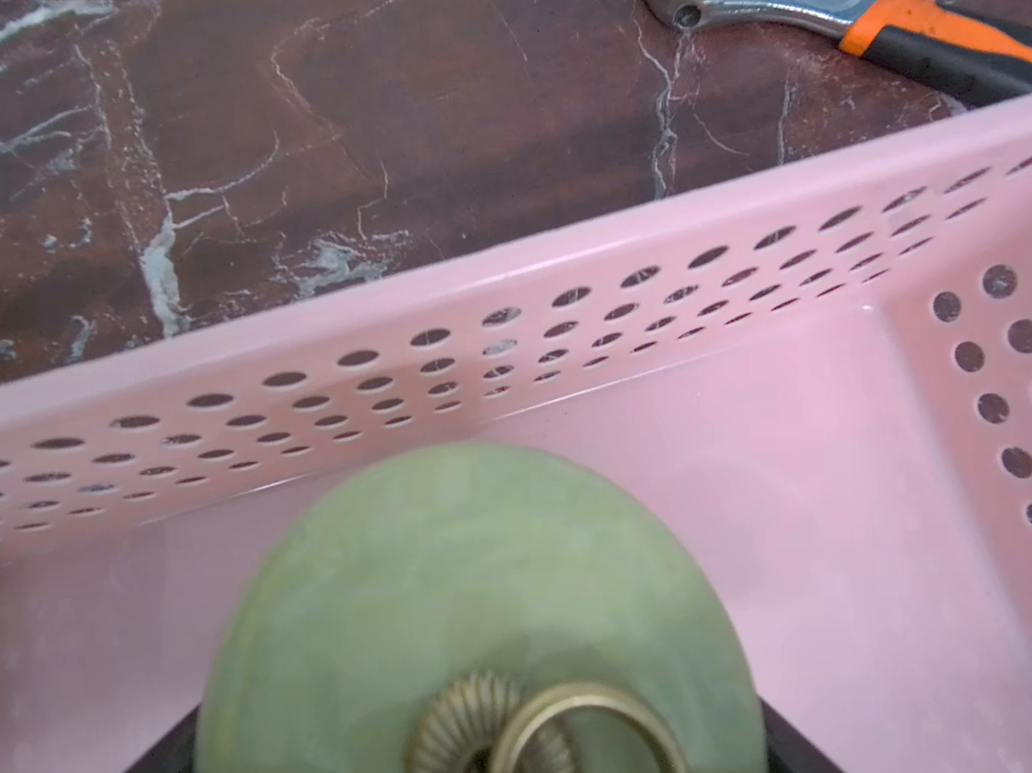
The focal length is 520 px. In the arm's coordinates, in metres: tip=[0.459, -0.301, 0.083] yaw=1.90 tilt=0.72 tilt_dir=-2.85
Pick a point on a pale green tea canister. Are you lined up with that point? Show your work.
Pale green tea canister: at (460, 596)
Spot straight below the gripper: (478, 709)
Gap right in the image ≈ -0.003 m
Gap up in the image ≈ 0.021 m
Image right, in the arm's axes = (cos(yaw), sin(yaw)) = (cos(1.90), sin(1.90)) = (-0.323, 0.946)
Image up, in the arm's axes = (-sin(yaw), cos(yaw)) = (-0.946, -0.323)
Move = gap right * image right + gap up * image up = -0.003 * (-0.323, 0.946) + 0.021 * (-0.946, -0.323) = (-0.019, -0.010) m
Target = tip + move = (0.459, -0.301) + (-0.019, -0.010) = (0.440, -0.311) m
Distance to move = sqrt((-0.019)^2 + (-0.010)^2) = 0.021 m
Lined up (within 0.02 m)? 0.021 >= 0.02, so no
